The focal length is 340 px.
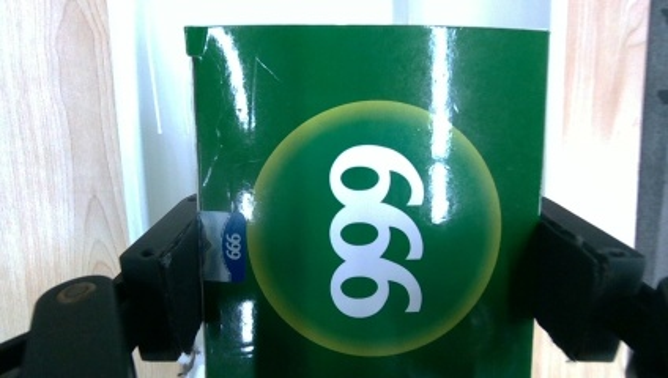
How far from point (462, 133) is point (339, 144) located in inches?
1.03

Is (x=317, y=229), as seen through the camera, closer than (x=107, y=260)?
Yes

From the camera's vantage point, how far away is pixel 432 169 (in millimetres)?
73

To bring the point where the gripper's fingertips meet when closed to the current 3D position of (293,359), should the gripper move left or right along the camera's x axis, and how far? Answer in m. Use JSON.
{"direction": "left", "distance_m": 0.018}

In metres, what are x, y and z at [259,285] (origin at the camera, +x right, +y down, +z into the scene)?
(-0.016, 0.021, 0.076)

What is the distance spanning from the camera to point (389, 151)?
7.2 centimetres

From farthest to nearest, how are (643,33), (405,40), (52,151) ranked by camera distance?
1. (643,33)
2. (52,151)
3. (405,40)

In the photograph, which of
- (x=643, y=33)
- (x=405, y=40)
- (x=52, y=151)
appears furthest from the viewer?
(x=643, y=33)

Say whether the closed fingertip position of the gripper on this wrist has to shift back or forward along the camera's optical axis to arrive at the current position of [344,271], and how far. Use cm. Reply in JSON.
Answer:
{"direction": "back", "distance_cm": 3.7}

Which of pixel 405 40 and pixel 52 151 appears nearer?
pixel 405 40

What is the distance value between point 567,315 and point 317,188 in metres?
0.059

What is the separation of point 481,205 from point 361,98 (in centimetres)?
3.5

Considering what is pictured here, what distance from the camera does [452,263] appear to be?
0.249 ft

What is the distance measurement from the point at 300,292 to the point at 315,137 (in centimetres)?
3.4

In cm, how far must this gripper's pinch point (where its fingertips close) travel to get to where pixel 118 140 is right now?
19.7

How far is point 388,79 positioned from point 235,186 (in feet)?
0.128

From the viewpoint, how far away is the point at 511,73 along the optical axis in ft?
0.234

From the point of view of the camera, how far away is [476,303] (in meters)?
0.077

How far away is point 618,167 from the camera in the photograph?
31.9cm

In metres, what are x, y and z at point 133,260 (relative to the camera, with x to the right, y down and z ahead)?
(-0.037, 0.013, 0.063)

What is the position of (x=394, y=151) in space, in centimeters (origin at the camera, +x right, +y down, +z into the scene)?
(1.3, -0.8, 7.2)

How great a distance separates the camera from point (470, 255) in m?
0.076

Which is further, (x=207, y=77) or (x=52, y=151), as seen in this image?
(x=52, y=151)

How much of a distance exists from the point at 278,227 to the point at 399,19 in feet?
0.791

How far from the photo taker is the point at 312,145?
7.2 cm

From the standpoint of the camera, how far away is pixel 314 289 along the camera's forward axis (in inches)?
2.97

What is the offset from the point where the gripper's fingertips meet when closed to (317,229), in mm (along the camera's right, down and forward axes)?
(-12, 0, -38)
